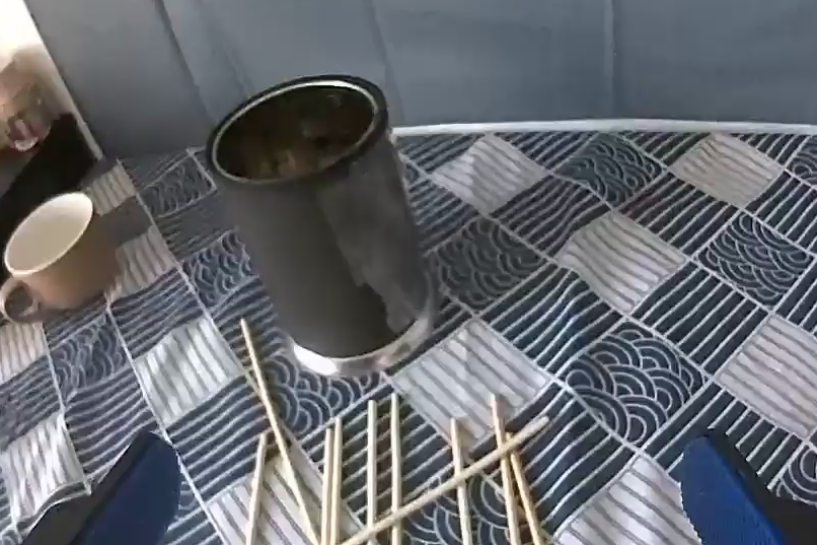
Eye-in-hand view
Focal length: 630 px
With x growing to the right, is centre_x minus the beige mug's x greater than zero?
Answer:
Yes
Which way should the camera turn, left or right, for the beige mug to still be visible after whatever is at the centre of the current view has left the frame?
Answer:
Left
